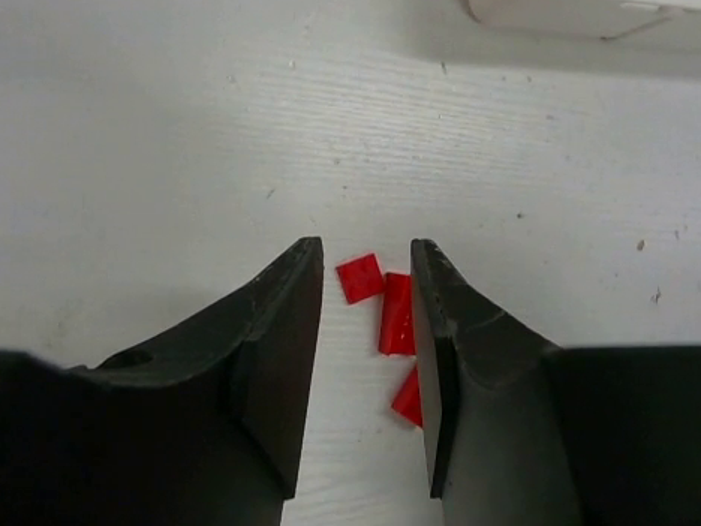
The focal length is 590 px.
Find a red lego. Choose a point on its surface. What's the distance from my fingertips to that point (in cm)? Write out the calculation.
Where the fingertips would meet: pixel (374, 250), depth: about 14.9 cm
Red lego: pixel (361, 282), depth: about 22.8 cm
Ahead = object depth - fingertip depth = 22.8 - 14.9 = 7.9 cm
Right of the fingertips: about -0.8 cm
Down from the fingertips: about 2.1 cm
Distance = sqrt(ahead^2 + right^2 + down^2) = sqrt(7.9^2 + (-0.8)^2 + 2.1^2) = 8.2 cm
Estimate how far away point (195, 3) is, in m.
0.216
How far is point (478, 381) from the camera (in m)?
0.060
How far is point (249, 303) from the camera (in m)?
0.100
